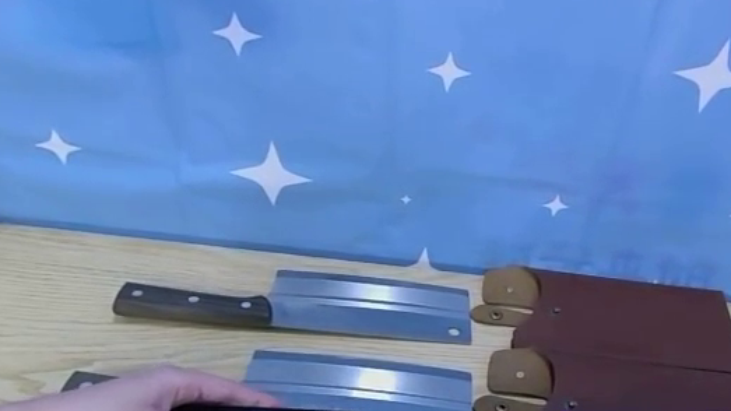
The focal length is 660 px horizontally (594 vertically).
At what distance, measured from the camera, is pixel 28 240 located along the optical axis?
0.67 metres

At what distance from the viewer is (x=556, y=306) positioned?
1.965ft

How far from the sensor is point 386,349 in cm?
55.5

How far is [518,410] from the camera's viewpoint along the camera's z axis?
0.50 meters

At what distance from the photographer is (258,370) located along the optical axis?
1.738 feet

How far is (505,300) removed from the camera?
61.2cm

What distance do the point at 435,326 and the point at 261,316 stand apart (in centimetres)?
14.7

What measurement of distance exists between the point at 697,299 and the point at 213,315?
45.1 cm

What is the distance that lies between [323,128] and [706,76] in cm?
32.2

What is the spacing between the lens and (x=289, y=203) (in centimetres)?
63.7

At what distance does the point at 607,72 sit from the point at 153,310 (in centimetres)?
42.2

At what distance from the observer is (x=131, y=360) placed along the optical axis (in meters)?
0.55

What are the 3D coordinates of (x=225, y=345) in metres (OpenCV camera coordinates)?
(-0.108, 0.126, 0.558)

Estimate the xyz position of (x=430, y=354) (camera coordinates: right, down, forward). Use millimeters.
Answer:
(53, 140, 554)

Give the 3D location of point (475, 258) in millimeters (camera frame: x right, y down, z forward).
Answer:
(107, 57, 646)

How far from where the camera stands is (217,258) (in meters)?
0.65
